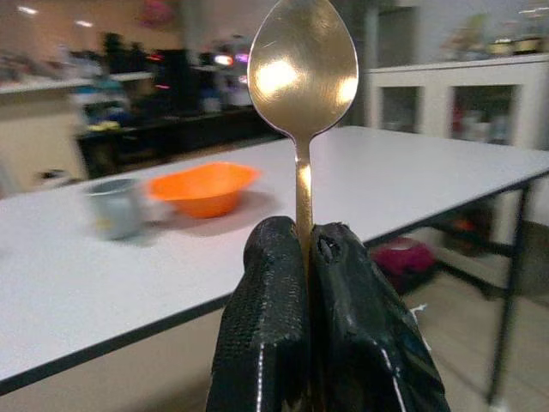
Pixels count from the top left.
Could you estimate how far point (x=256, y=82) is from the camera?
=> 4.8 inches.
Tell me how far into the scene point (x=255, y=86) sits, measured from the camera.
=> 4.8 inches.
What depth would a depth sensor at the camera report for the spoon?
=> 4.8 inches.
